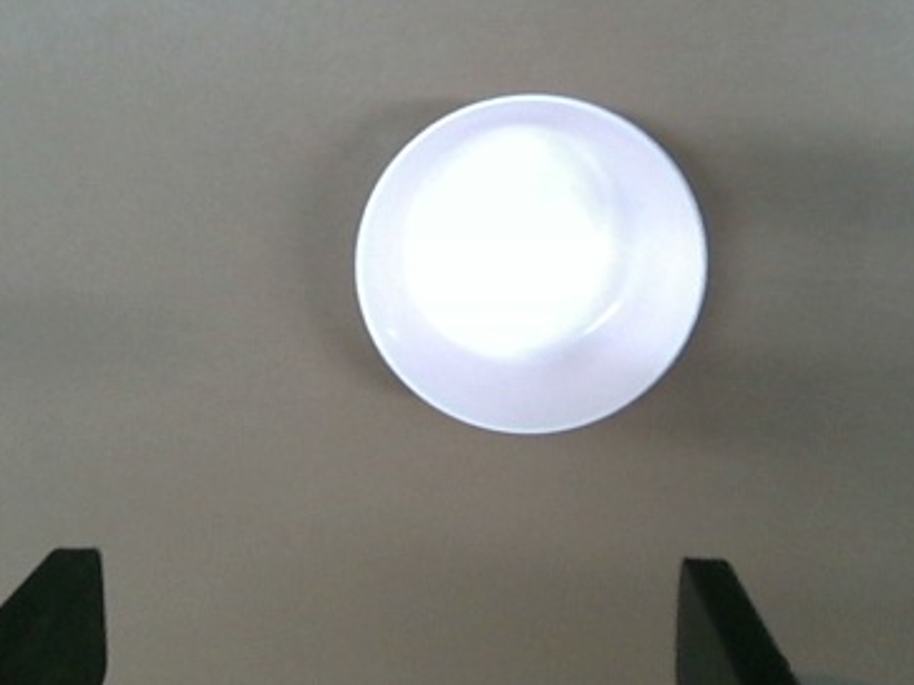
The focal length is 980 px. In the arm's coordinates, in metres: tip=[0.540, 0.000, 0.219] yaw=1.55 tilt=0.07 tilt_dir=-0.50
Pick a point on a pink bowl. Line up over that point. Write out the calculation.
Pink bowl: at (532, 263)
Spot straight below the gripper: (446, 320)
Error right in the image: about 0.034 m
Error up in the image: about 0.021 m
Image right, in the arm's axes = (cos(yaw), sin(yaw)) = (cos(1.55), sin(1.55)) = (0.021, 1.000)
Image up, in the arm's axes = (-sin(yaw), cos(yaw)) = (-1.000, 0.021)
Move = error right * image right + error up * image up = 0.034 * (0.021, 1.000) + 0.021 * (-1.000, 0.021) = (-0.020, 0.034) m
New position = tip + move = (0.540, 0.000) + (-0.020, 0.034) = (0.520, 0.034) m
Distance to move = sqrt((-0.020)^2 + 0.034^2) = 0.039 m
Lined up before the move (within 0.02 m)? 0.039 >= 0.02, so no
